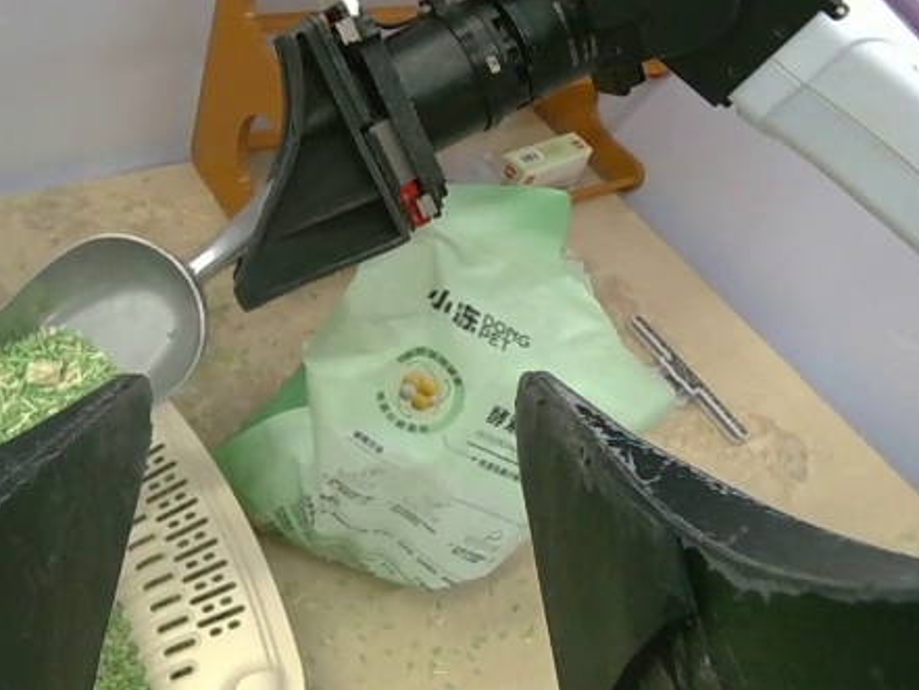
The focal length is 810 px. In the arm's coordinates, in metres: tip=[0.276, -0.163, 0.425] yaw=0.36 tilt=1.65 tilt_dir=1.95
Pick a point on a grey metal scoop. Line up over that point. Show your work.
Grey metal scoop: at (113, 288)
Spot straight below the gripper: below the picture
Gap right in the picture ~ -0.071 m
Gap up in the picture ~ 0.167 m
Picture right, in the arm's axes = (cos(yaw), sin(yaw)) = (cos(0.36), sin(0.36)) = (0.936, 0.352)
Picture up, in the arm's axes = (-sin(yaw), cos(yaw)) = (-0.352, 0.936)
Move = gap right * picture right + gap up * picture up = -0.071 * (0.936, 0.352) + 0.167 * (-0.352, 0.936) = (-0.125, 0.131) m
Target = tip + move = (0.276, -0.163) + (-0.125, 0.131) = (0.151, -0.032) m
Length of the move = sqrt((-0.125)**2 + 0.131**2) = 0.181 m
Lined up already (within 0.02 m)? 0.181 >= 0.02, so no
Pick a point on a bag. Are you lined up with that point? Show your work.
Bag: at (378, 463)
Spot straight below the gripper: below the picture
Gap right in the picture ~ 0.081 m
Gap up in the picture ~ 0.163 m
Picture right, in the arm's axes = (cos(yaw), sin(yaw)) = (cos(0.36), sin(0.36)) = (0.936, 0.352)
Picture up, in the arm's axes = (-sin(yaw), cos(yaw)) = (-0.352, 0.936)
Move = gap right * picture right + gap up * picture up = 0.081 * (0.936, 0.352) + 0.163 * (-0.352, 0.936) = (0.018, 0.181) m
Target = tip + move = (0.276, -0.163) + (0.018, 0.181) = (0.294, 0.018) m
Length of the move = sqrt(0.018**2 + 0.181**2) = 0.182 m
Lined up (within 0.02 m)? 0.182 >= 0.02, so no
